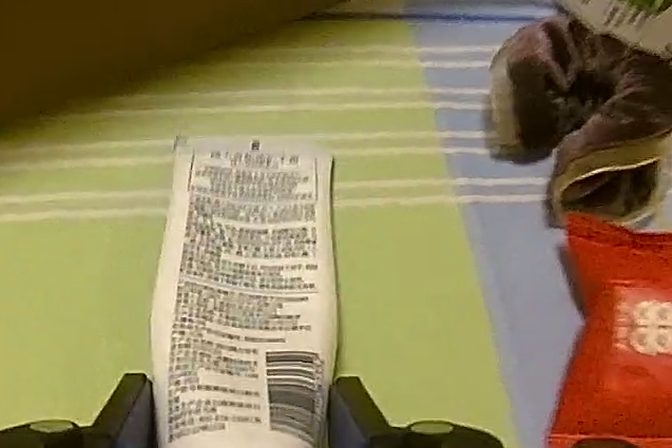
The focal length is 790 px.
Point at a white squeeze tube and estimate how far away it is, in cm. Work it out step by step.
Location: (244, 291)
Edges: (153, 373), (330, 373)
Span in pixels = 330 - 153 = 177 px
Actual span ≈ 3.6 cm
Distance = focal length * actual span / span in pixels = 790 * 3.6 / 177 = 16.1 cm
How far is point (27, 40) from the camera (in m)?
0.201
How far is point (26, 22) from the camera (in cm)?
19.5
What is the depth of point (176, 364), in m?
0.156
